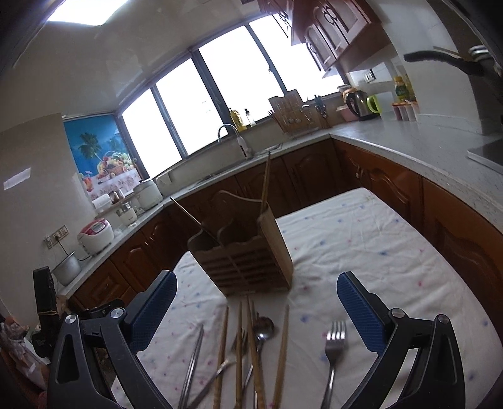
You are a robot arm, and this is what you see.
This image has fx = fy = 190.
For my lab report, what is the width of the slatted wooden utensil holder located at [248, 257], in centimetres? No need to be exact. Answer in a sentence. The real width of the slatted wooden utensil holder located at [248, 257] is roughly 16cm.
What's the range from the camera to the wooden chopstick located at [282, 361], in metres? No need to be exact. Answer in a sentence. The depth of the wooden chopstick located at [282, 361] is 0.20m.
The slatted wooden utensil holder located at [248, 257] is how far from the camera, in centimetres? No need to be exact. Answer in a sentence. The depth of the slatted wooden utensil holder located at [248, 257] is 30cm.
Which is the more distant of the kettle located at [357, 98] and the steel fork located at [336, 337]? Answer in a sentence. Given the kettle located at [357, 98] and the steel fork located at [336, 337], the farther one from the lens is the kettle.
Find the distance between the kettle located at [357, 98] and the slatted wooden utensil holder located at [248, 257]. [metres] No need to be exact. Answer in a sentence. The distance from the kettle located at [357, 98] to the slatted wooden utensil holder located at [248, 257] is 1.36m.
